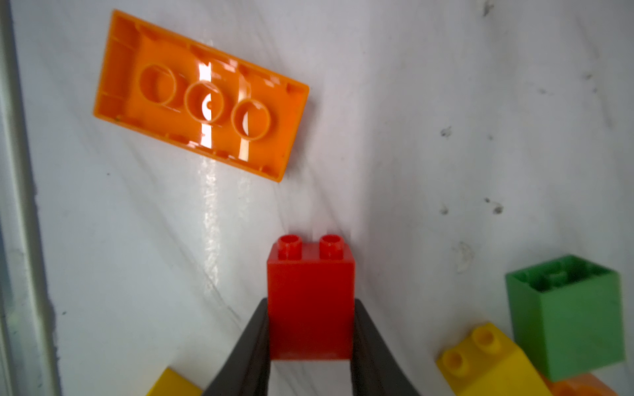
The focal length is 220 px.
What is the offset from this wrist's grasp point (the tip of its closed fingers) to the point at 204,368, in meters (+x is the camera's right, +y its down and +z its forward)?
(-0.048, 0.025, 0.005)

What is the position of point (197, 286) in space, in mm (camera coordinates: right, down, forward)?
(-48, 39, 95)

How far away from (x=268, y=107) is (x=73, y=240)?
0.312 ft

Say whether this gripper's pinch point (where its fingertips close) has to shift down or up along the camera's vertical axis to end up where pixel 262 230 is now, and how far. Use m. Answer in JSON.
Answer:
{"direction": "up", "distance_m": 0.035}

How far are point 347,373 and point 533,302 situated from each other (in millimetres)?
82

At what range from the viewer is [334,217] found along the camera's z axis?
9.2 centimetres

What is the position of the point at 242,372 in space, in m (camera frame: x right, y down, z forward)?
(-0.018, 0.046, 0.060)

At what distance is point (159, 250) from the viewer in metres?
0.09

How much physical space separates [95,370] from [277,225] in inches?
4.06

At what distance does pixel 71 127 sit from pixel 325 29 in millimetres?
102

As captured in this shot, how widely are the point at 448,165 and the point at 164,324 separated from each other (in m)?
0.14

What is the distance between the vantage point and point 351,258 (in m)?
0.08

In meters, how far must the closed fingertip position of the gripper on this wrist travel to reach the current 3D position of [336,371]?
0.03

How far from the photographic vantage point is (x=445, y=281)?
0.10m

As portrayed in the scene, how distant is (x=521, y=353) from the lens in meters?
0.09

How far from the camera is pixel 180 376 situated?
10.0 cm

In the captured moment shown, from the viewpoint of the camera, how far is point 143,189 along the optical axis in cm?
8.8

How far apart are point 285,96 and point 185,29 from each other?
0.144 feet

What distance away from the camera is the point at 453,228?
9.5 centimetres

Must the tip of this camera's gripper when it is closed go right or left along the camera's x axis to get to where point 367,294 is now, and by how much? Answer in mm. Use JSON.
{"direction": "right", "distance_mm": 25}

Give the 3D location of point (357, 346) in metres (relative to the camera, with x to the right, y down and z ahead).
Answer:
(0.017, 0.051, 0.078)

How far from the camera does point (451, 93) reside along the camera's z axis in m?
0.09
